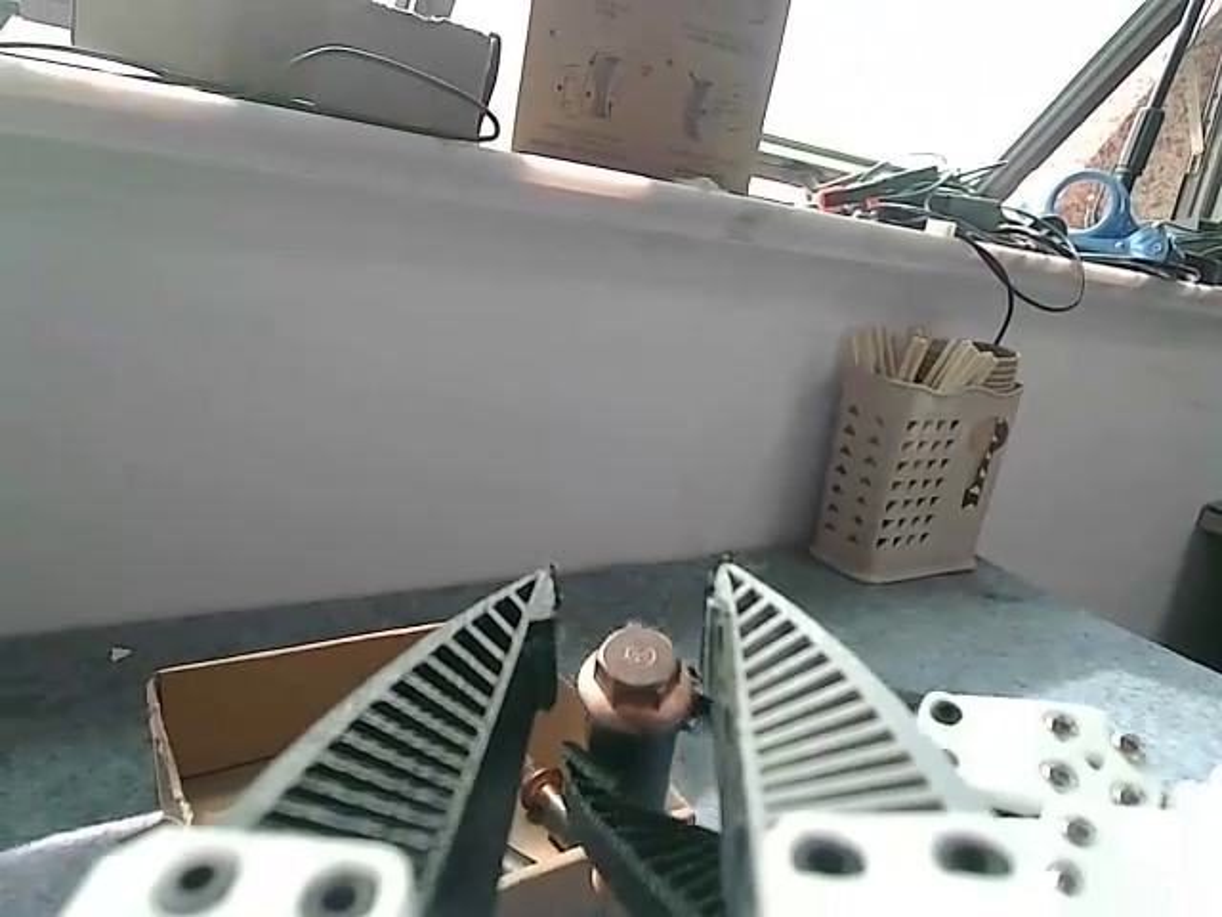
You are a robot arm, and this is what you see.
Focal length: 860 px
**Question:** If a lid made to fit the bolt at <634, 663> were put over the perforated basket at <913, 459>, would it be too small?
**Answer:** Yes

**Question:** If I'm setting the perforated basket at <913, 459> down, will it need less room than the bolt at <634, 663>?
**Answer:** No

